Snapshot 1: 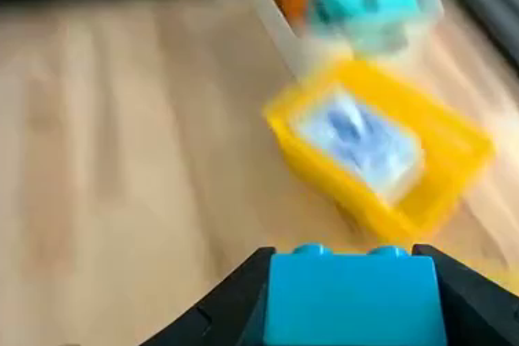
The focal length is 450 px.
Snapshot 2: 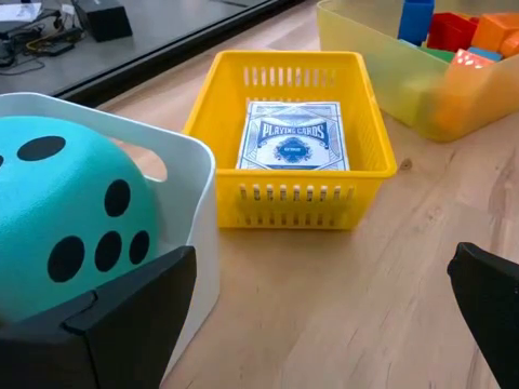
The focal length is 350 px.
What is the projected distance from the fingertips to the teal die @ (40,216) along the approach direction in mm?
11
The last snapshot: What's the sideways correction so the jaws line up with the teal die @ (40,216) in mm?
95 left
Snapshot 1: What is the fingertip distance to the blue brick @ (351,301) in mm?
26
